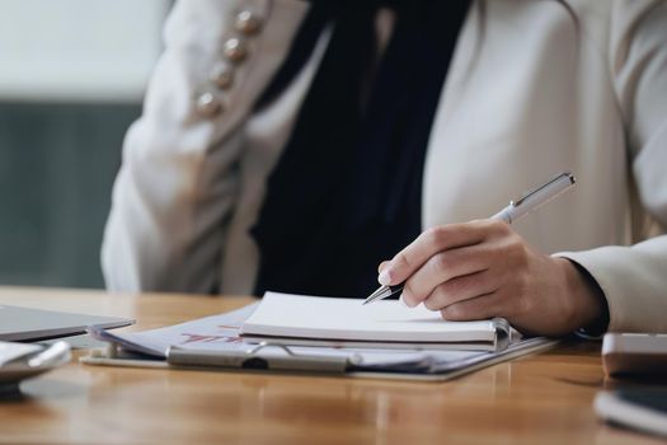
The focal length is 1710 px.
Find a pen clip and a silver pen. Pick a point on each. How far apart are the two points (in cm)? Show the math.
Pen clip: at (544, 186), depth ≈ 101.4 cm
Silver pen: at (505, 215), depth ≈ 102.4 cm
Difference across the image ≈ 2.8 cm
Depth difference = 102.4 − 101.4 = 1.0 cm
Distance = √(difference across the image² + depth difference²) = √(2.8² + 1.0²) = 3.0 cm
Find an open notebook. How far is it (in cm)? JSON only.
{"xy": [369, 326], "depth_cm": 91.8}
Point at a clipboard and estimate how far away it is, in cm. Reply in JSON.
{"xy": [316, 364], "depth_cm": 84.1}
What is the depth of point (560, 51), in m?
1.349
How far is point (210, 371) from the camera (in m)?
0.851
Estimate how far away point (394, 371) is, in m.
0.841
